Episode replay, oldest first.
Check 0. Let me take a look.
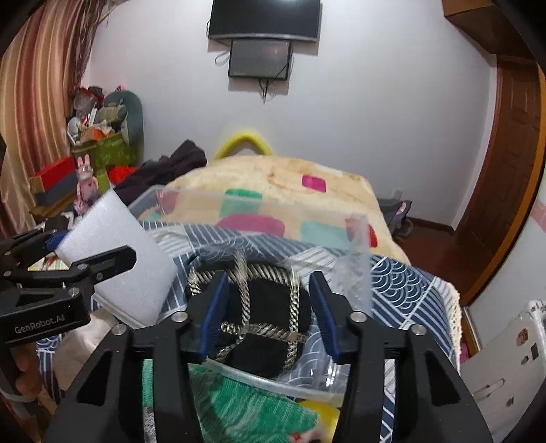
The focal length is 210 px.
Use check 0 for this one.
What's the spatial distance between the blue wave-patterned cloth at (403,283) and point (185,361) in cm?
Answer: about 24.0 centimeters
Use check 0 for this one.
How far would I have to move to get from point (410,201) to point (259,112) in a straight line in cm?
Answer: about 128.6 centimeters
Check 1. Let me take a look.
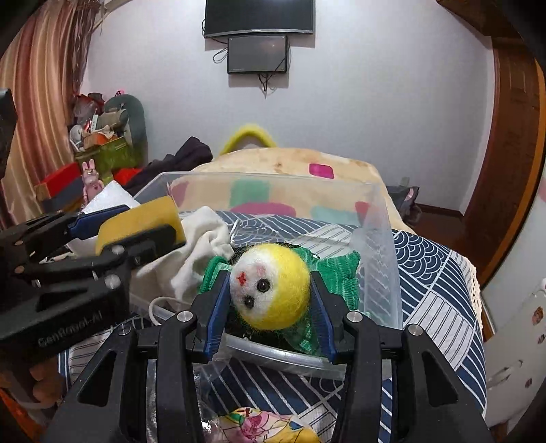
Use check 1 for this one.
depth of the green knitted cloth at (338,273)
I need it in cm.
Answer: about 13.8 centimeters
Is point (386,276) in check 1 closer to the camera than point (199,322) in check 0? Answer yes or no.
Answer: no
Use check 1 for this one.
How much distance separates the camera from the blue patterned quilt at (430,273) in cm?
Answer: about 17.3 centimeters
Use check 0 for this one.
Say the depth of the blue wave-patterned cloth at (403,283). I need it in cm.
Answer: about 20.6 centimeters
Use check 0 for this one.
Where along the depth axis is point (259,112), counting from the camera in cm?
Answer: about 131.9 centimeters
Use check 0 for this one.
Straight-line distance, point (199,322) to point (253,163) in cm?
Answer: about 70.0 centimeters
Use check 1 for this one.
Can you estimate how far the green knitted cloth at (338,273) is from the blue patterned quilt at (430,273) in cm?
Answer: about 13.2 centimeters
